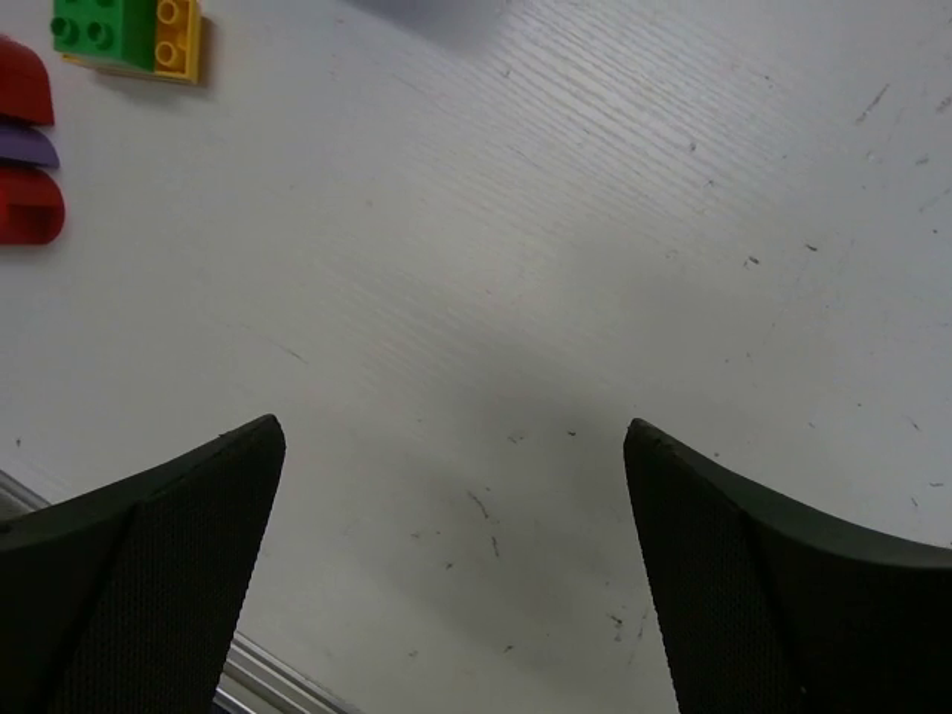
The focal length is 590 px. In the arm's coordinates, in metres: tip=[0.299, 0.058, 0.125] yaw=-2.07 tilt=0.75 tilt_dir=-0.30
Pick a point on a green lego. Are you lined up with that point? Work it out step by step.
Green lego: pixel (110, 33)
Spot straight below the gripper: (508, 362)
Offset right in the picture ≈ -0.155 m
Offset up in the picture ≈ 0.132 m
Picture right, in the arm's axes = (cos(yaw), sin(yaw)) = (cos(-2.07), sin(-2.07)) = (-0.479, -0.878)
Picture up, in the arm's axes = (-sin(yaw), cos(yaw)) = (0.878, -0.479)
Move = offset right × picture right + offset up × picture up = -0.155 × (-0.479, -0.878) + 0.132 × (0.878, -0.479) = (0.190, 0.073) m
Target = tip + move = (0.299, 0.058) + (0.190, 0.073) = (0.489, 0.131) m
Distance to move = √(0.190² + 0.073²) = 0.204 m
Lined up (within 0.02 m)? 0.204 ≥ 0.02, so no
